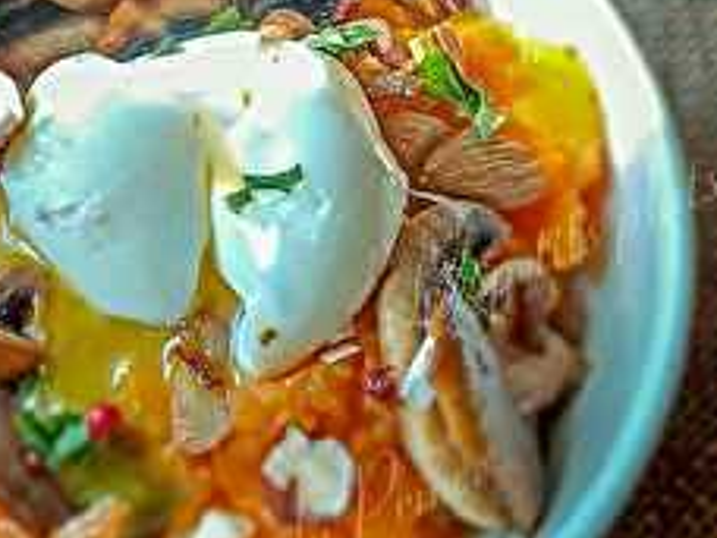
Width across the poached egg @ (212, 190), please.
6.2 cm.
